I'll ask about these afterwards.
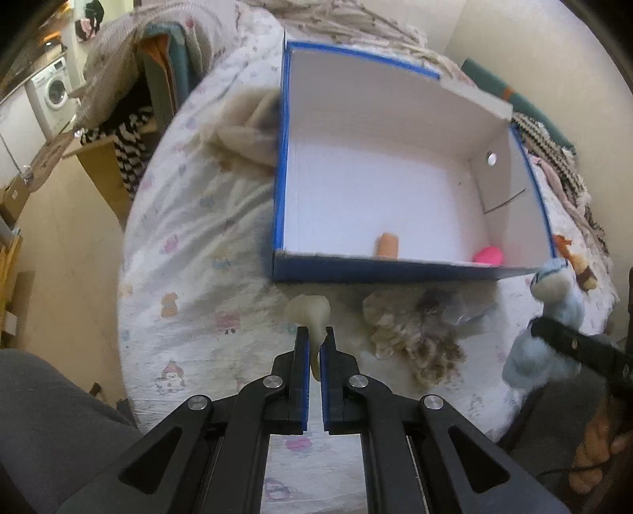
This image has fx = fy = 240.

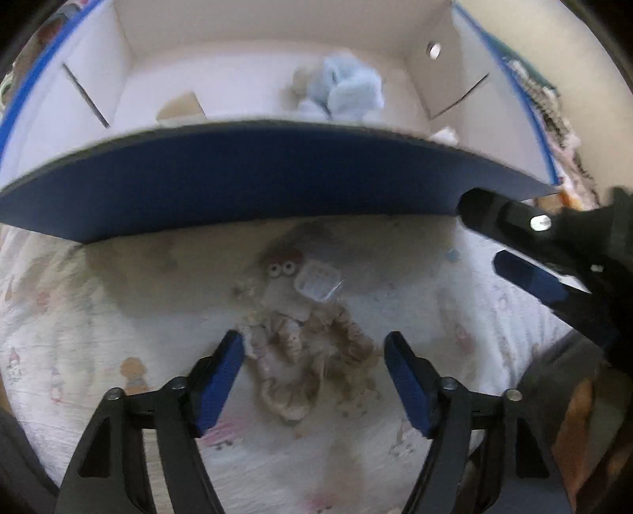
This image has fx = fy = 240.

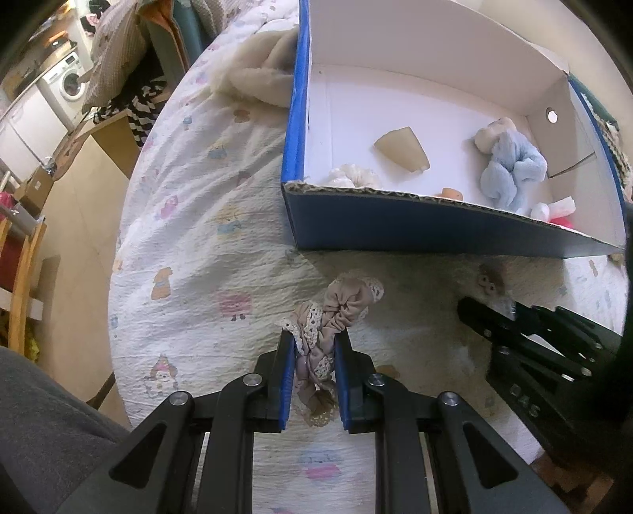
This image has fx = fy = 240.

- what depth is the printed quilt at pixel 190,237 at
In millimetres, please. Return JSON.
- {"value_mm": 170}
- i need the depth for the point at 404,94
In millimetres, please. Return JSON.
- {"value_mm": 198}
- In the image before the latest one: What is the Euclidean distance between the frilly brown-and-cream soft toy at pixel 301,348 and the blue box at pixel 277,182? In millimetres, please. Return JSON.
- {"value_mm": 84}
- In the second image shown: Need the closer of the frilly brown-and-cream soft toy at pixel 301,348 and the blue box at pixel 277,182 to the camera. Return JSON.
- {"value": "blue box"}
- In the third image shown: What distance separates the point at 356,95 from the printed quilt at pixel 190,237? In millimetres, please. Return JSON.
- {"value_mm": 206}
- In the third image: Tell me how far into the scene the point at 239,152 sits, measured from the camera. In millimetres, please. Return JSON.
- {"value_mm": 207}
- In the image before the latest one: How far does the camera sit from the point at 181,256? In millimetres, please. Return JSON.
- {"value_mm": 136}
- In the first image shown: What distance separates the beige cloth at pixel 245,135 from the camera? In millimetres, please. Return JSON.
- {"value_mm": 268}
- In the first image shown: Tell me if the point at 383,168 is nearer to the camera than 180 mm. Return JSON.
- {"value": false}
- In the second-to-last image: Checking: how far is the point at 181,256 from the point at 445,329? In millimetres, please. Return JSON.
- {"value_mm": 186}
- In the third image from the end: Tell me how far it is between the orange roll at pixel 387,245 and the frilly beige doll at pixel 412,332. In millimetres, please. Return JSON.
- {"value_mm": 100}
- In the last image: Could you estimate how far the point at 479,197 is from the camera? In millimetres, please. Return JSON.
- {"value_mm": 186}
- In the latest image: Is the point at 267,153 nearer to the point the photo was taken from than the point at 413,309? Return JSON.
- {"value": false}
